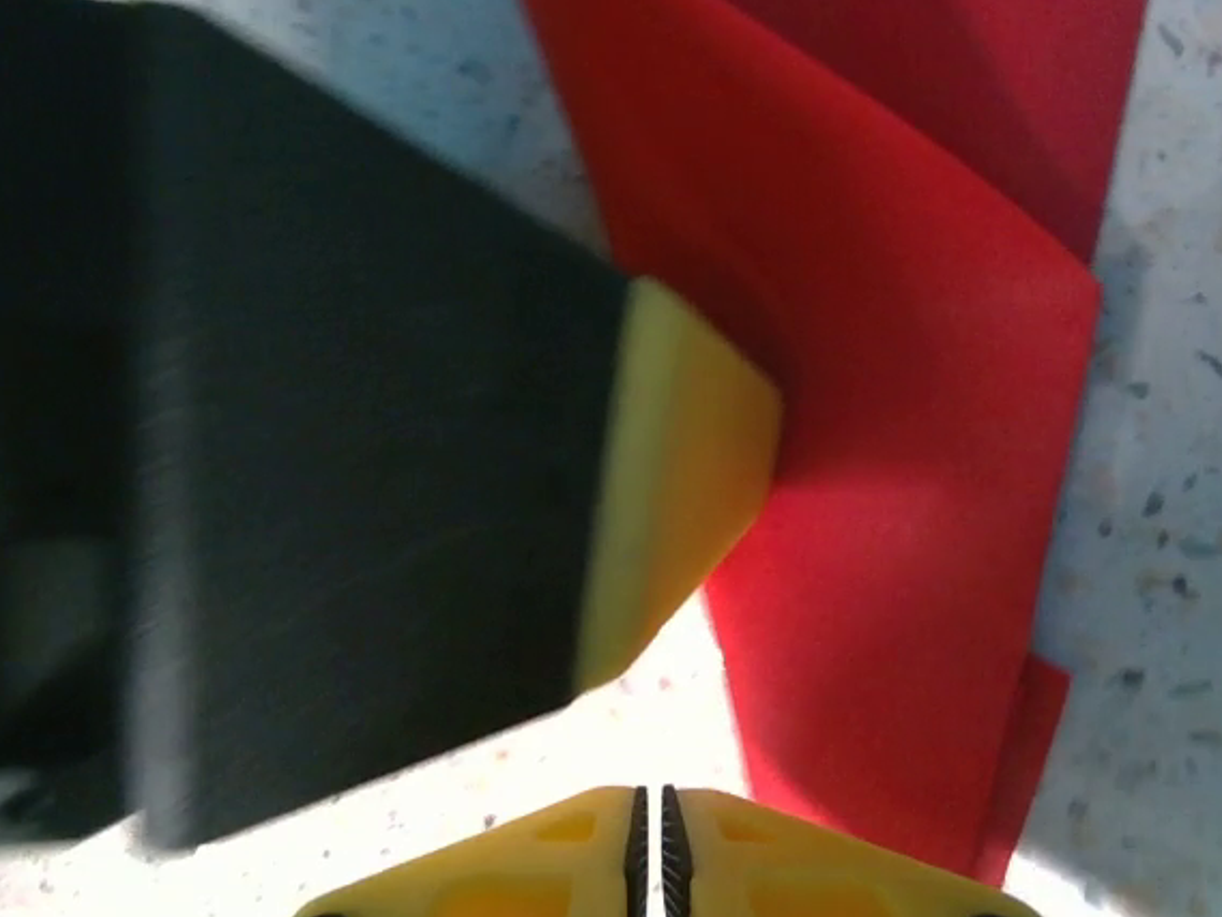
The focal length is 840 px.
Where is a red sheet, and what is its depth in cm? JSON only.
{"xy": [920, 318], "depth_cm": 8.8}
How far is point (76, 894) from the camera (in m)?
0.26
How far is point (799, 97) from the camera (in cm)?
9.1
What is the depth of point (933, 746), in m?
0.10
